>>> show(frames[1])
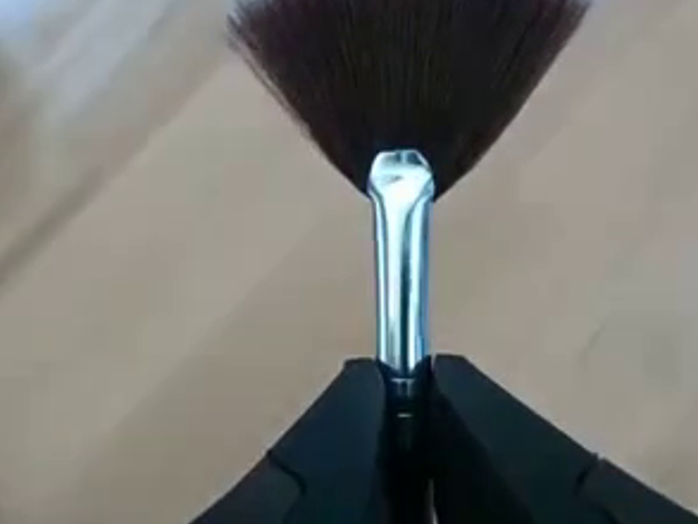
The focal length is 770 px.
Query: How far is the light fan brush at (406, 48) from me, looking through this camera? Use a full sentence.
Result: By my estimate, the light fan brush at (406, 48) is 10.5 centimeters from the camera.
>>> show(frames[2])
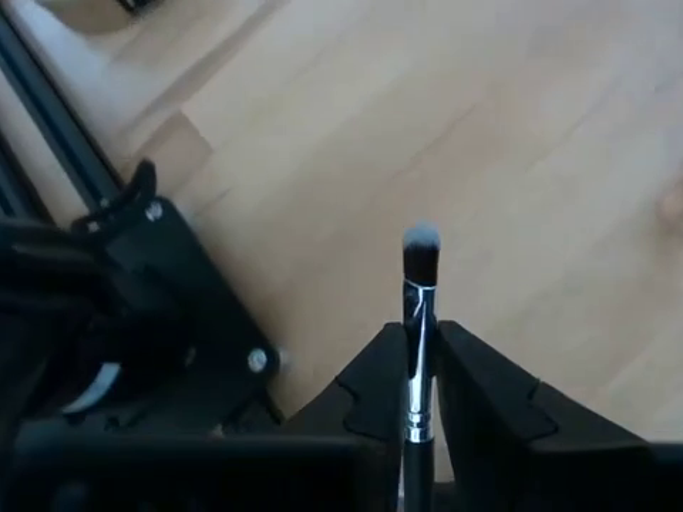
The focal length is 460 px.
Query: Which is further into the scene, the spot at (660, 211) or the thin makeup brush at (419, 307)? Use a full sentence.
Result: Measured from the camera, the farther of the spot at (660, 211) and the thin makeup brush at (419, 307) is the spot at (660, 211).
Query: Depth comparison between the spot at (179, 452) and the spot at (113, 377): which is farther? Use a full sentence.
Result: In terms of distance to the camera, between the spot at (179, 452) and the spot at (113, 377) the larger belongs to the spot at (113, 377).
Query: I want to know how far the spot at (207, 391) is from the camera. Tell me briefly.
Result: The spot at (207, 391) is at a depth of 22.5 centimeters.
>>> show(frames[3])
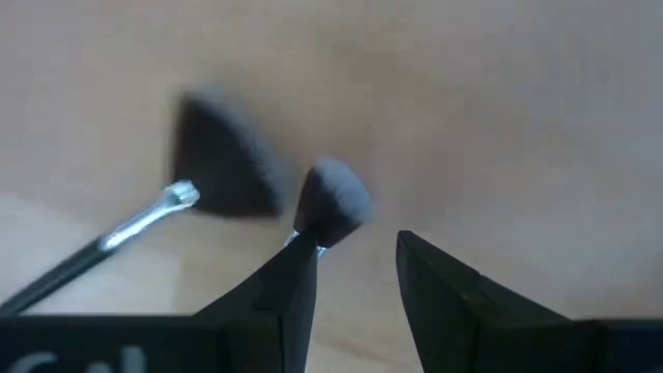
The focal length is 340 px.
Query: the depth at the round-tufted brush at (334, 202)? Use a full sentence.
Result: From where the picture was taken, the round-tufted brush at (334, 202) is about 11.2 centimeters away.
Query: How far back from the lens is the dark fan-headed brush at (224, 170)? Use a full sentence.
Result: From the viewpoint of this photo, the dark fan-headed brush at (224, 170) is 11.1 centimeters away.
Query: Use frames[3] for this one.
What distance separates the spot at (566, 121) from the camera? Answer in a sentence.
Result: The distance between the camera and the spot at (566, 121) comes out to 9.5 centimeters.
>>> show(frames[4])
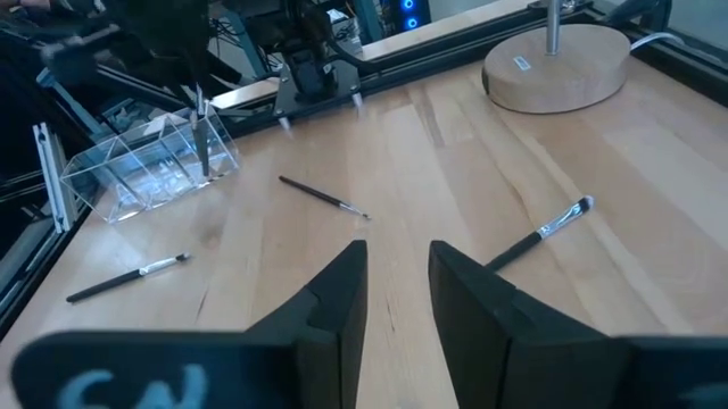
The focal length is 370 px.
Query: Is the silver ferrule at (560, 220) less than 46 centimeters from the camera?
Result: yep
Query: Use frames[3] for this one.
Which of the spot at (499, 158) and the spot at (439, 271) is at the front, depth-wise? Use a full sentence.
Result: Between the spot at (499, 158) and the spot at (439, 271), the one closer to the camera is the spot at (439, 271).
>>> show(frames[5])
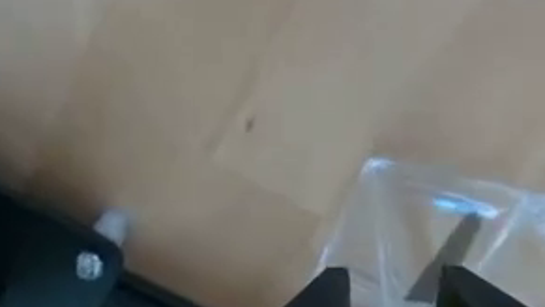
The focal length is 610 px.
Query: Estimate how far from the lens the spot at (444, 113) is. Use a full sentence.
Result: From the lens, the spot at (444, 113) is about 18.2 centimeters away.
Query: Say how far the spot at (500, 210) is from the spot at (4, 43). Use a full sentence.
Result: The distance separating the spot at (500, 210) and the spot at (4, 43) is roughly 16.4 centimeters.
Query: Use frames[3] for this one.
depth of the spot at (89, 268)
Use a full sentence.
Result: The z-distance from the camera to the spot at (89, 268) is 13.2 centimeters.
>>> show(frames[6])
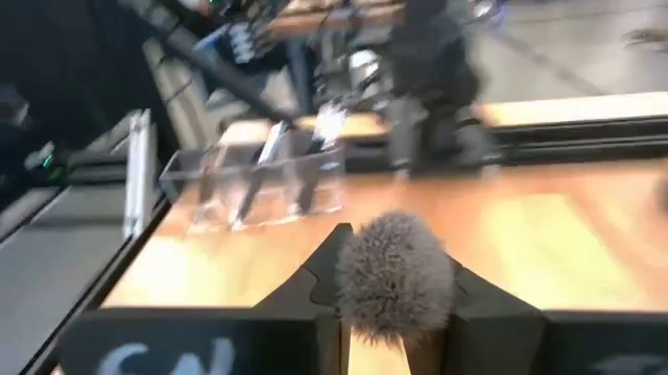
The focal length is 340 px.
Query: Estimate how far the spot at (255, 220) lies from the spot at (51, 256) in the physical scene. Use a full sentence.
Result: The spot at (255, 220) lies at a distance from the spot at (51, 256) of about 22.6 centimeters.
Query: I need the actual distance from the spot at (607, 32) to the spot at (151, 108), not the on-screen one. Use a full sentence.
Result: Taking depth into account, the spot at (607, 32) and the spot at (151, 108) are 442.7 centimeters apart.
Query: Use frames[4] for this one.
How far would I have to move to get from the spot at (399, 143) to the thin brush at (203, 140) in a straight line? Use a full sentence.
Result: distance from the spot at (399, 143) to the thin brush at (203, 140) is roughly 24.8 centimeters
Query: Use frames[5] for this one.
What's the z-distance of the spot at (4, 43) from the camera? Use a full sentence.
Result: Along the camera's viewing axis, the spot at (4, 43) is 19.0 centimeters out.
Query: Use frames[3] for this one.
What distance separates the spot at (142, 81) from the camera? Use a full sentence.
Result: From where the picture was taken, the spot at (142, 81) is about 10.2 centimeters away.
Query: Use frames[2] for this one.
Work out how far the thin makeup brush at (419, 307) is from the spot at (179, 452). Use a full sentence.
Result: As the crow flies, the thin makeup brush at (419, 307) to the spot at (179, 452) is 7.1 centimeters.
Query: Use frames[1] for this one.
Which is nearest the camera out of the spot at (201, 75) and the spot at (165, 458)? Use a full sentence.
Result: In the comparison between the spot at (201, 75) and the spot at (165, 458), the closer to the camera is the spot at (165, 458).
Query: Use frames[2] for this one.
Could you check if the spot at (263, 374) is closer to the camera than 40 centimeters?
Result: yep
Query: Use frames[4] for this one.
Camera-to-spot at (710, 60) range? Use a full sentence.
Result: The spot at (710, 60) appears at a camera distance of 33.3 centimeters.
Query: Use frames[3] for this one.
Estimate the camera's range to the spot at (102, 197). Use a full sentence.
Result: The camera sees the spot at (102, 197) at a depth of 11.9 centimeters.
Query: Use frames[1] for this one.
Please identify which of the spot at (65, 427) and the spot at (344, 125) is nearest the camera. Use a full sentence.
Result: Between the spot at (65, 427) and the spot at (344, 125), the one more in the foreground is the spot at (344, 125).
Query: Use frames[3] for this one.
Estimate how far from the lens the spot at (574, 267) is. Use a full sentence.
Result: The range from the camera to the spot at (574, 267) is 11.3 centimeters.
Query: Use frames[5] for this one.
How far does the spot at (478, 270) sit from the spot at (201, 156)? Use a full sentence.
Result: In the real scene, the spot at (201, 156) and the spot at (478, 270) are separated by 10.2 centimeters, point to point.
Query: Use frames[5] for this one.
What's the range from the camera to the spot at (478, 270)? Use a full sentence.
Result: The picture puts the spot at (478, 270) at a depth of 20.4 centimeters.
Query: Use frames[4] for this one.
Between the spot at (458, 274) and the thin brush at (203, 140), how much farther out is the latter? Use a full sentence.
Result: The depth of the thin brush at (203, 140) minus the depth of the spot at (458, 274) comes out to 37.9 centimeters.
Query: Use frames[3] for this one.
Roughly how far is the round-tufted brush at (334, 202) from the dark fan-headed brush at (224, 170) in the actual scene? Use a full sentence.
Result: Taking depth into account, the round-tufted brush at (334, 202) and the dark fan-headed brush at (224, 170) are 3.8 centimeters apart.
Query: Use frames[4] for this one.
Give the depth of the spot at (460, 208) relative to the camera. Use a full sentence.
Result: The estimated depth of the spot at (460, 208) from the camera is 31.8 centimeters.
